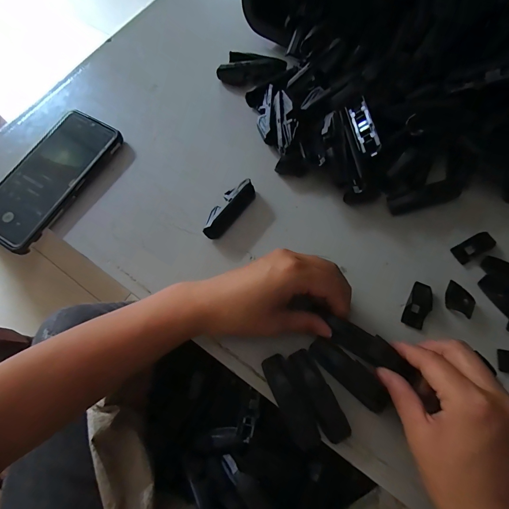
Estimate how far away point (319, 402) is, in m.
0.252
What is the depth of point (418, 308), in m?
0.284
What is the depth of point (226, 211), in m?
0.315
